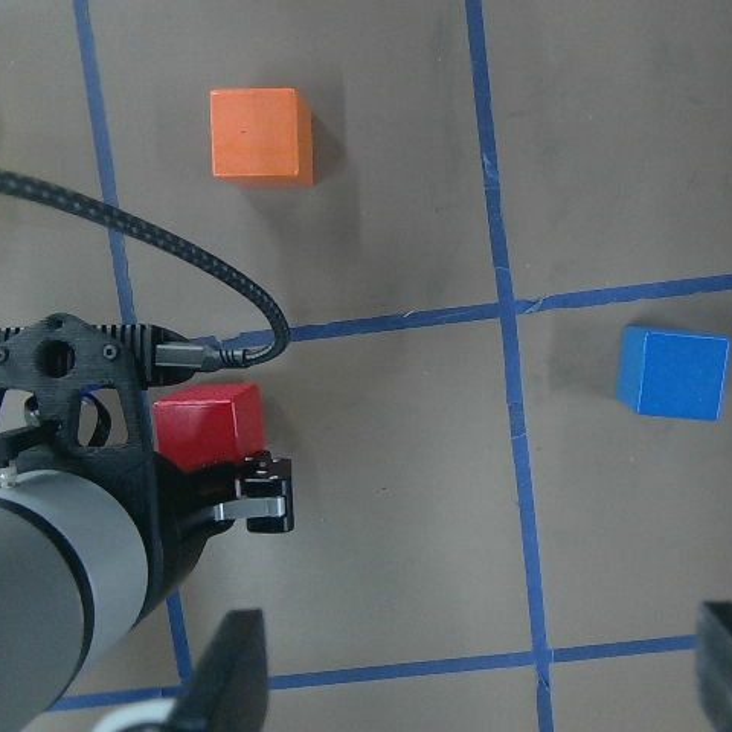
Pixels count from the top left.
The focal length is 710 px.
<question>Pulling a blind down over this picture from the top, which disappears first: the red block at (209, 426) or the orange block at (260, 125)?</question>
<answer>The orange block</answer>
<question>Gust hitting the red block at (209, 426) on its centre-facing side: would it move left or right in the photo?</question>
<answer>Left</answer>
